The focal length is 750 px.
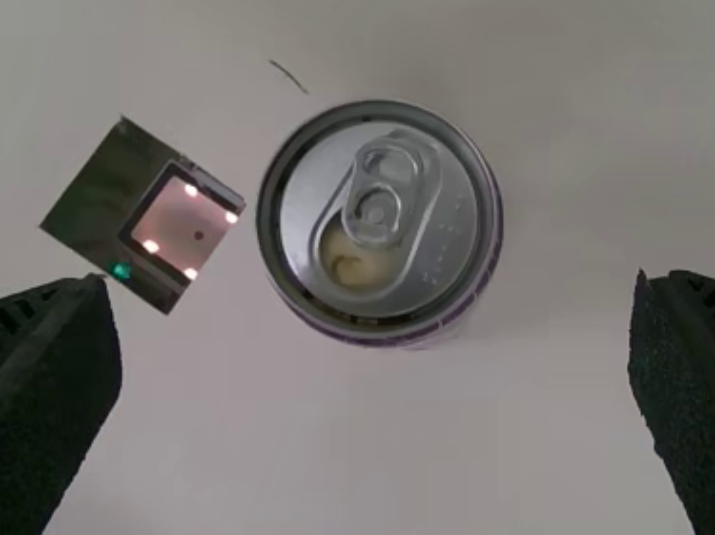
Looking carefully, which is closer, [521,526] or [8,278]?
[521,526]

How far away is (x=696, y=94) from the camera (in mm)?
312

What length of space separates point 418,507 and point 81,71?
0.239 meters

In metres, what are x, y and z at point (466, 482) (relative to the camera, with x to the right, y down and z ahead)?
(0.045, 0.087, 0.303)

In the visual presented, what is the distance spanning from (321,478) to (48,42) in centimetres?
22.7

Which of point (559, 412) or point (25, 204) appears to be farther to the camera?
point (25, 204)

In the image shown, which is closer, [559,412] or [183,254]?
[559,412]

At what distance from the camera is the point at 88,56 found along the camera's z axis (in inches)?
13.48

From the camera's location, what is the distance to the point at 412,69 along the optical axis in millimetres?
326

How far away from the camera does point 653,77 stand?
1.034 feet

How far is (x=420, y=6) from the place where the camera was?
0.329 metres

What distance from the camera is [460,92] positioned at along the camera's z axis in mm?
323

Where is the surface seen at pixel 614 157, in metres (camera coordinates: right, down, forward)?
(0.111, -0.048, 0.313)

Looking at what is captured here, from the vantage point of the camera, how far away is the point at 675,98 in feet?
1.027

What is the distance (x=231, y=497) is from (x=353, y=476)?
5.0cm

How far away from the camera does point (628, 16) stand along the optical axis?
1.048ft

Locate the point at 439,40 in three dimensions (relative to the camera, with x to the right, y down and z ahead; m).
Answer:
(0.037, -0.100, 0.327)

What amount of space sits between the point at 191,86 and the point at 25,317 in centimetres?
25.0

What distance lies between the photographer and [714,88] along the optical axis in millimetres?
312

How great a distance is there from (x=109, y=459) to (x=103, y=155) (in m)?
0.130

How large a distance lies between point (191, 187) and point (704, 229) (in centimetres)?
22.1
